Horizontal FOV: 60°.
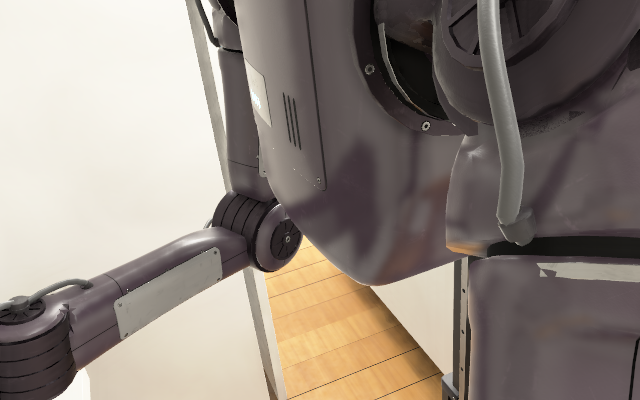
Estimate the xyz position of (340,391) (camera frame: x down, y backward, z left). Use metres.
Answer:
(0.662, -1.904, -0.071)

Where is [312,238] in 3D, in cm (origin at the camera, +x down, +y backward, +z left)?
(2.8, -40.2, 0.5)

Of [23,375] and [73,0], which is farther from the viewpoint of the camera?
[73,0]

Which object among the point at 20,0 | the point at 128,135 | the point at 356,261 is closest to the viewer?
the point at 356,261

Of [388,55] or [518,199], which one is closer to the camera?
[518,199]

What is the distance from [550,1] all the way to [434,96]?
121 millimetres

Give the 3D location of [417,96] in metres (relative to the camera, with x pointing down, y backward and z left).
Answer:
(-0.051, -0.270, -0.048)

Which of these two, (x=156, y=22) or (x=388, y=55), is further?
(x=156, y=22)

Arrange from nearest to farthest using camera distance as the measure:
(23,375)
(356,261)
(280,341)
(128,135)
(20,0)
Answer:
(356,261)
(23,375)
(20,0)
(128,135)
(280,341)

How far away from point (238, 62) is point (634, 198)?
1.590ft

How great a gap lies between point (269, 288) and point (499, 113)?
2.357 metres

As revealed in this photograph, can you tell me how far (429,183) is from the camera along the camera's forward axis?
297 millimetres

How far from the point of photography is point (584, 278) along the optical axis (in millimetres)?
143

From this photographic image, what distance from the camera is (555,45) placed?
6.02 inches

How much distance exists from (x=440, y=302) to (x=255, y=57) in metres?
1.254

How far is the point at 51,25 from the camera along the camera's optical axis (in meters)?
1.113

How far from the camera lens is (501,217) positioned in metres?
0.155

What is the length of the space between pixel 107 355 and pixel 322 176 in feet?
4.406

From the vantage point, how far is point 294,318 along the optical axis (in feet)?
7.419

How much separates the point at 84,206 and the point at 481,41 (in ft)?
4.214

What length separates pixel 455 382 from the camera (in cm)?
71.4

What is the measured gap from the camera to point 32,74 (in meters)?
1.136

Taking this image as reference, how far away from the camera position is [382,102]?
0.262 m
